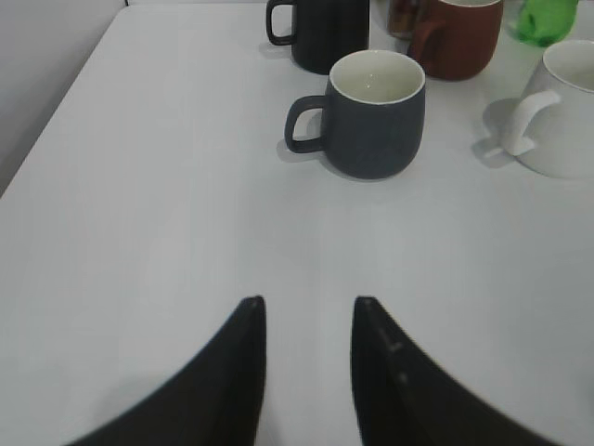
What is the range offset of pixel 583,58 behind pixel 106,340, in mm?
98

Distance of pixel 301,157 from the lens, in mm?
425

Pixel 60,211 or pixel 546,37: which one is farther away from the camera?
pixel 546,37

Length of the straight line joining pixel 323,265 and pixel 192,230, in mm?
110

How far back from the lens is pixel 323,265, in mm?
343

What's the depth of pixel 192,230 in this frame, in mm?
369

